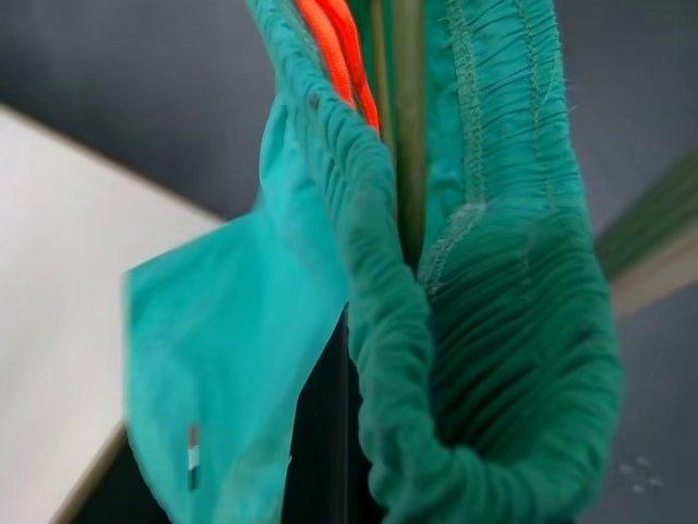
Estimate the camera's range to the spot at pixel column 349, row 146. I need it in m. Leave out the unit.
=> 0.074
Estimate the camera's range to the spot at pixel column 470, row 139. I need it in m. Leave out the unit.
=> 0.097
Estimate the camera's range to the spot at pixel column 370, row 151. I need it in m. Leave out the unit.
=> 0.074
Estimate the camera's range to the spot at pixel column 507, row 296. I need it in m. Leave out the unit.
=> 0.073
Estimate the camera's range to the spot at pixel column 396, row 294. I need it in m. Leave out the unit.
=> 0.061
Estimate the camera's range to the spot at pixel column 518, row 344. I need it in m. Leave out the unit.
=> 0.068
